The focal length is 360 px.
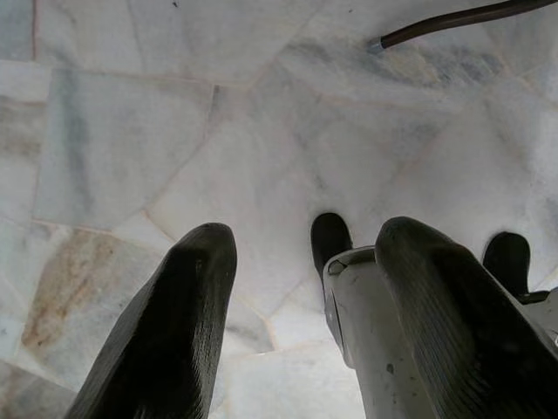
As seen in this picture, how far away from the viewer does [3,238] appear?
73.9 centimetres

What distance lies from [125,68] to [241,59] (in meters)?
0.237

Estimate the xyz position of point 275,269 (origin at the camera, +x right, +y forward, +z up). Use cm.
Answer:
(-1.4, 67.7, -11.4)

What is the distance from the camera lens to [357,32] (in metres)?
0.670

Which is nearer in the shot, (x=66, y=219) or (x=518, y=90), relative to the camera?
(x=518, y=90)

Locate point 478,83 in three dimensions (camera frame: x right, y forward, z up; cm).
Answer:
(36.0, 65.3, 23.1)

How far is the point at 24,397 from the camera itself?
73.5 cm

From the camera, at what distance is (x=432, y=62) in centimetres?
65.9

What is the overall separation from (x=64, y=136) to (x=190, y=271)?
0.799 metres

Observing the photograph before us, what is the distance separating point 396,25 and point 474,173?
311 millimetres

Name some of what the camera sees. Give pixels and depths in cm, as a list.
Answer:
- black table leg [454,20]: 55.4 cm

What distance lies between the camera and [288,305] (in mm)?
675

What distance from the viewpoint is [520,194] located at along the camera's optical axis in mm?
643

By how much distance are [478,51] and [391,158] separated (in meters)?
0.253

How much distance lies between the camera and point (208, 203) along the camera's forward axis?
690mm

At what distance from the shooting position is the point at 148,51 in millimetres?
705
